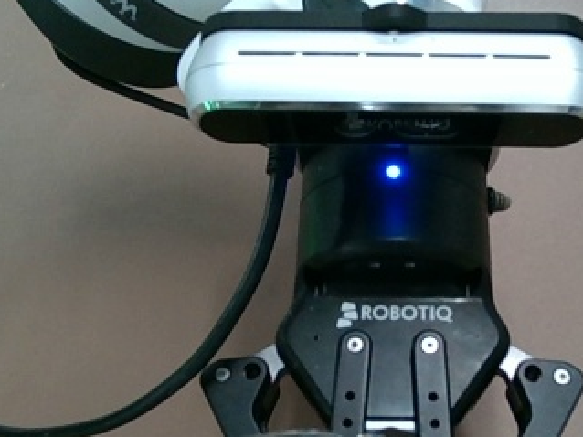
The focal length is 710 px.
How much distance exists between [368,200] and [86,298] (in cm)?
26.2

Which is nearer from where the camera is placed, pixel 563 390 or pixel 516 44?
pixel 516 44

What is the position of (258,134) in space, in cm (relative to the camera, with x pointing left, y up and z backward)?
(0.8, 2.3, -20.1)

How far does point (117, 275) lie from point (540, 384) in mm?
291

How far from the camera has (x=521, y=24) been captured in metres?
0.179

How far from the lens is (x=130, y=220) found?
1.514 feet

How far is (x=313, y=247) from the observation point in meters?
0.221

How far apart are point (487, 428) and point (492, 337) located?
0.437 feet

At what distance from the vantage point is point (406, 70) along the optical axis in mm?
180

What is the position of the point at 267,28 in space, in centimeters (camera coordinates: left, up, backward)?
(0.5, 4.9, -19.0)

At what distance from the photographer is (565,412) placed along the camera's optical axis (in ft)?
0.636

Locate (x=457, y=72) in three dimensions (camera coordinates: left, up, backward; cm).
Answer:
(-4.2, 3.7, -17.7)

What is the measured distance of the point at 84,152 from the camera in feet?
1.687

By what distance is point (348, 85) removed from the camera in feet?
0.594

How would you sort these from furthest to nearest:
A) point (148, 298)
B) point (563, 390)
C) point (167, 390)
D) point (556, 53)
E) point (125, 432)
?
point (148, 298), point (125, 432), point (167, 390), point (563, 390), point (556, 53)

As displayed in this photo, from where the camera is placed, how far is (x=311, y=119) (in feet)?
0.626

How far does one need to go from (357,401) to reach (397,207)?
0.189 feet

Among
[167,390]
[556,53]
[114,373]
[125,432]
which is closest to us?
[556,53]

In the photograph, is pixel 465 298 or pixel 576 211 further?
pixel 576 211

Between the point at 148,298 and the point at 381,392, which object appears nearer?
the point at 381,392

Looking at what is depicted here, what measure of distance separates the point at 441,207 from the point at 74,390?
0.257 metres

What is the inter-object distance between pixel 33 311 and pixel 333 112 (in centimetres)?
30.3

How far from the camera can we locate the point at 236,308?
255mm
